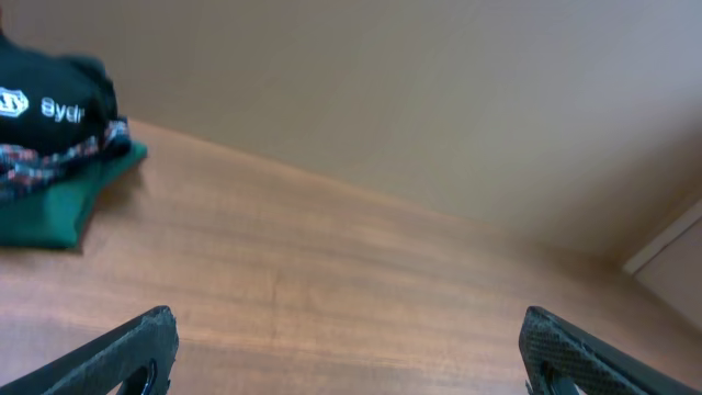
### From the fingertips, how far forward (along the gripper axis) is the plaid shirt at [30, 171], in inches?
7.7in

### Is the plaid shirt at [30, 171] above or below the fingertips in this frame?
above

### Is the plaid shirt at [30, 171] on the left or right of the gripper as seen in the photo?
left

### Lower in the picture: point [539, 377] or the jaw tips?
point [539, 377]

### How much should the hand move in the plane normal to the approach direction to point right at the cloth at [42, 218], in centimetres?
left: 25.2cm and down: 6.9cm

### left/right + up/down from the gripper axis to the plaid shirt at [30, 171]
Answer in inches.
left: 10.3in and down: 1.3in

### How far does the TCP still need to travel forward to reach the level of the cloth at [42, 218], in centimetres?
17.9cm

